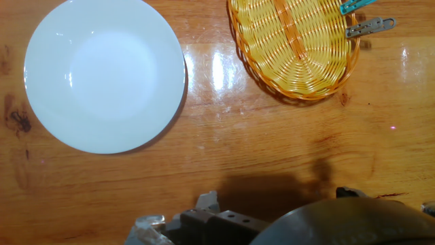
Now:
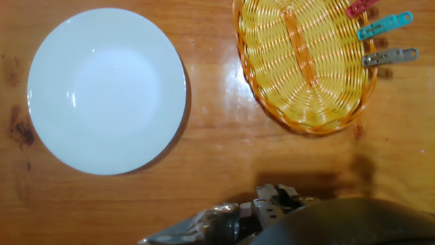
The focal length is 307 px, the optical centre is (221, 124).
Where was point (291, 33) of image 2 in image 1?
[279, 11]
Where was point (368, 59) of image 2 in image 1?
[351, 30]
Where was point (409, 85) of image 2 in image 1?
[386, 54]
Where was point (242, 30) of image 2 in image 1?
[235, 9]
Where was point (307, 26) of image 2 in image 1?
[294, 4]
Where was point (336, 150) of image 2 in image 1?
[325, 117]
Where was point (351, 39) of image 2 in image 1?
[334, 14]
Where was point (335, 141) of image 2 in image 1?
[324, 109]
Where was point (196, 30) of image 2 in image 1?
[189, 11]
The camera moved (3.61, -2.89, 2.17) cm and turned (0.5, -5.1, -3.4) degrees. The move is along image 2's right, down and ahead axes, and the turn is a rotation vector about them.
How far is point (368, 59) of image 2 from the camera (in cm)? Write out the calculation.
In image 1: (351, 30)
Lens distortion: small
Without the rotation = (351, 30) rotated by (-0.5, 5.1, 3.4) degrees = (390, 38)
Disparity in x = 390 − 368 = 22 px
Pixels from centre = 390 − 221 = 169 px
Depth = (focal length × move right − pixels from centre × move ahead) / disparity = (307 × 3.61 − 169 × 2.17) / 22 = (1108.27 − 366.73) / 22 = 741.54 / 22 = 33.7 cm
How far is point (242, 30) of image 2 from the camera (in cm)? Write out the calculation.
In image 1: (235, 9)
Lens distortion: small
Without the rotation = (235, 9) rotated by (-0.5, 5.1, 3.4) degrees = (269, 13)
Disparity in x = 269 − 242 = 27 px
Pixels from centre = 269 − 221 = 48 px
Depth = (focal length × move right − pixels from centre × move ahead) / disparity = (307 × 3.61 − 48 × 2.17) / 27 = (1108.27 − 104.16) / 27 = 1004.11 / 27 = 37.2 cm
